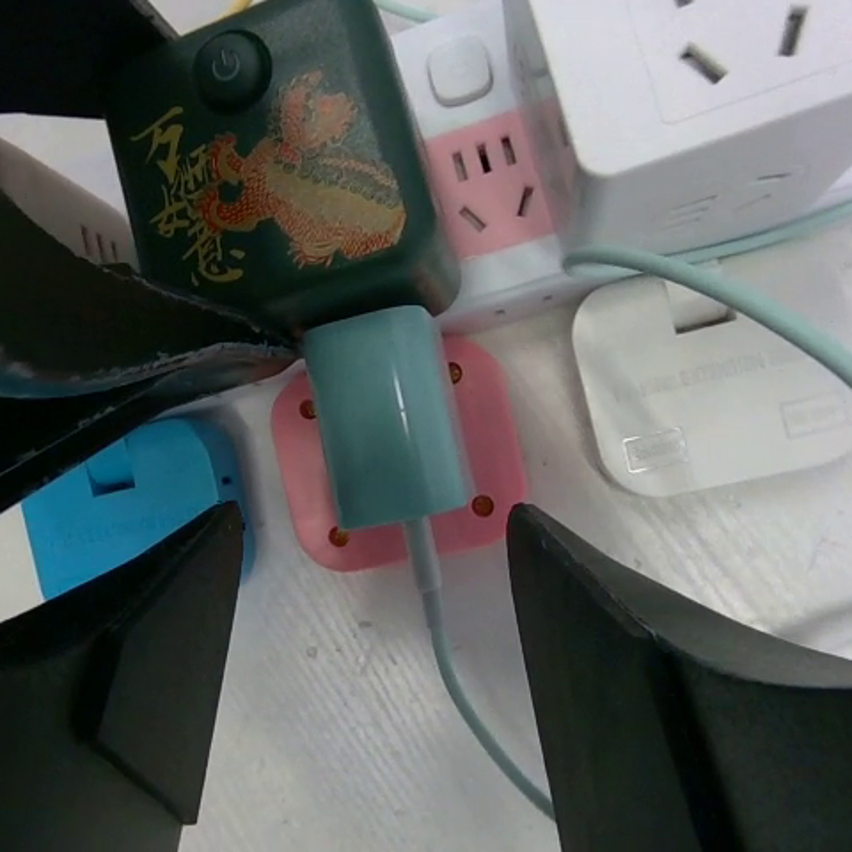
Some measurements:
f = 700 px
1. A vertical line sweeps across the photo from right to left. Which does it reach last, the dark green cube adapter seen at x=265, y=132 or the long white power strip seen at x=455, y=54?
the dark green cube adapter
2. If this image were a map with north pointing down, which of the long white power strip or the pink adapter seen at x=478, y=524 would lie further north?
the pink adapter
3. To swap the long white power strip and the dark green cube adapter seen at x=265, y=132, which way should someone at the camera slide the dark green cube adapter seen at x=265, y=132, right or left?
right
